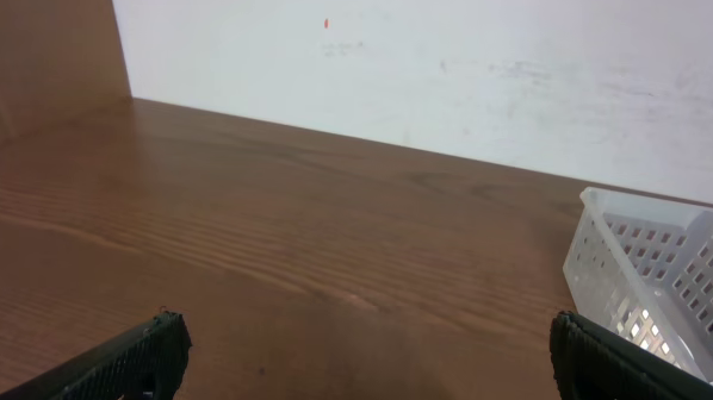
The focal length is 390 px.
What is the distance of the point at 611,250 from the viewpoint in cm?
28.4

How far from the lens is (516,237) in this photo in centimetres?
43.5

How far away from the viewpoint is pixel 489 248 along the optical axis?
1.358ft

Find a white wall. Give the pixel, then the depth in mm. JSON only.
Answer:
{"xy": [458, 66], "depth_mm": 549}

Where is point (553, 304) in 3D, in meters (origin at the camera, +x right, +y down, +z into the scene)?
(0.181, 0.095, 0.349)

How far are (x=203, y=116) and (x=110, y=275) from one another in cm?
38.9

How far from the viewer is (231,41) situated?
60.5 centimetres

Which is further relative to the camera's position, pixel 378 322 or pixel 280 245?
pixel 280 245

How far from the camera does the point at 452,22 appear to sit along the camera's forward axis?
0.52 meters

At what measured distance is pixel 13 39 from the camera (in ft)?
1.61

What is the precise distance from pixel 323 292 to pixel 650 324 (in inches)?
9.15

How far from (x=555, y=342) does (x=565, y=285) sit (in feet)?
1.06

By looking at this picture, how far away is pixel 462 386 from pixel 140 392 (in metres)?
0.24

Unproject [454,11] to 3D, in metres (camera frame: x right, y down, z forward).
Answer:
(0.133, -0.256, 0.517)

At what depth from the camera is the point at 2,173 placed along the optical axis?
0.45 metres

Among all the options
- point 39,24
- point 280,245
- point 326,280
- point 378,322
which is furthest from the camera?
point 39,24

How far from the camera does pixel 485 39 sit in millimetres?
525

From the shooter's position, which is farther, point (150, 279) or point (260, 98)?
point (260, 98)
